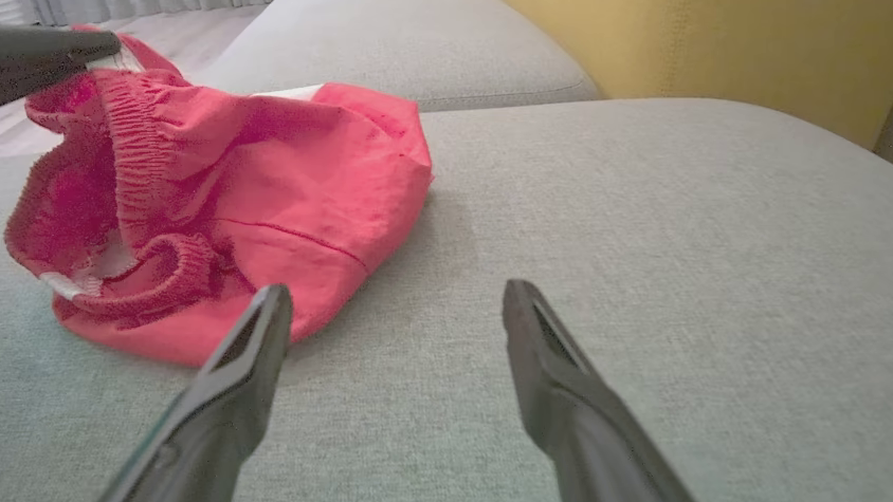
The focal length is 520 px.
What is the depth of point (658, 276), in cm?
24.5
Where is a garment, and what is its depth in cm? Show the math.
Pixel: (206, 196)
Opposite edges: (30, 173), (391, 251)
Size in pixels = √((391 - 30)² + (251 - 173)²) = 369 px
Physical size ≈ 17.0 cm
Depth = focal length × physical size / size in pixels = 520 × 17.0 / 369 = 24.0 cm
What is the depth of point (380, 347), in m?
0.221
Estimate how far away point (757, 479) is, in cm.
16.8
